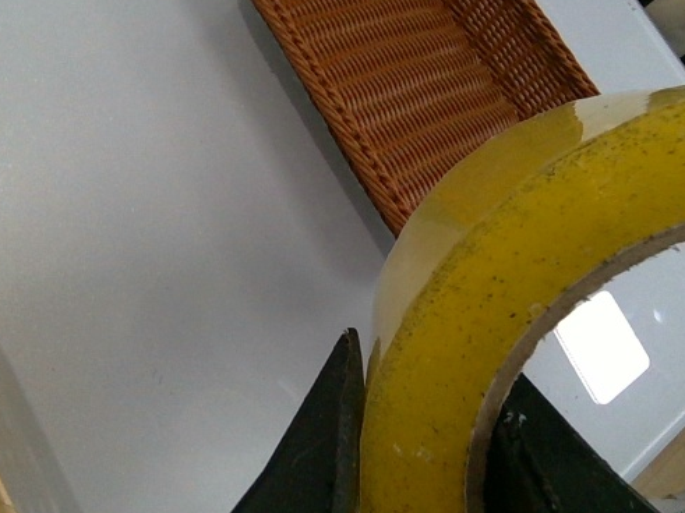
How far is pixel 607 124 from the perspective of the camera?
0.066 metres

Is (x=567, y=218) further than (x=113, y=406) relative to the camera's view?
No

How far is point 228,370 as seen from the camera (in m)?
0.355

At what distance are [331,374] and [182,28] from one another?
42.1cm

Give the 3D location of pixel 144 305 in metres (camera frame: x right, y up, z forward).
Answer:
(-0.124, -0.031, 0.352)

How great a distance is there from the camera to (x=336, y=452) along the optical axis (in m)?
0.069

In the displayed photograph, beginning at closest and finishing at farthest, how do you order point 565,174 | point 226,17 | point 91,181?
point 565,174
point 91,181
point 226,17

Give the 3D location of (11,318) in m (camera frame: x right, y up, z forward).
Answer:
(-0.189, -0.035, 0.324)

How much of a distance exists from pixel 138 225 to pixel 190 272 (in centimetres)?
4.6

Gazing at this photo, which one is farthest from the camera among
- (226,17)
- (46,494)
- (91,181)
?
(226,17)

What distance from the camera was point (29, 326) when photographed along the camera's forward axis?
32.5cm

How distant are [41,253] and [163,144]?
0.110m

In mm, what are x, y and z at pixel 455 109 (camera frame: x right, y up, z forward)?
(99, 129, 480)

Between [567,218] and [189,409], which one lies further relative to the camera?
[189,409]

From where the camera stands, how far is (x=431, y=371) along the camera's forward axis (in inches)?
2.78

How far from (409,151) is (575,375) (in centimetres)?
22.2

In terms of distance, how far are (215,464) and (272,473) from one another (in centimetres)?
29.2

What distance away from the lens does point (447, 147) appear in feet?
1.516

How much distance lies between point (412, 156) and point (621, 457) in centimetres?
28.3

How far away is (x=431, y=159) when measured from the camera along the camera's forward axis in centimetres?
45.1

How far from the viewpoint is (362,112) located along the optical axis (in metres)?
0.445

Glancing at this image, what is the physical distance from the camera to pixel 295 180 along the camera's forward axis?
418 millimetres

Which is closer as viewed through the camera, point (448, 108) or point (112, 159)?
point (112, 159)
